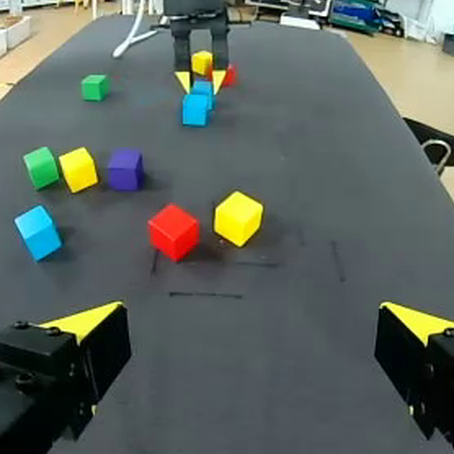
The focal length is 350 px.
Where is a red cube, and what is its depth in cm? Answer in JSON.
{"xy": [173, 227], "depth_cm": 27.1}
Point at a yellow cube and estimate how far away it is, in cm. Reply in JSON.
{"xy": [239, 216], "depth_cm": 29.1}
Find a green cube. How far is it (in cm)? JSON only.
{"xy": [43, 165], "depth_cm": 30.4}
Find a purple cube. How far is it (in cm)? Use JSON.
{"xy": [126, 162], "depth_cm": 32.1}
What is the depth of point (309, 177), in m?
0.391
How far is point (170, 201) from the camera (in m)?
0.333
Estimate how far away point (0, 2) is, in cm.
340.2
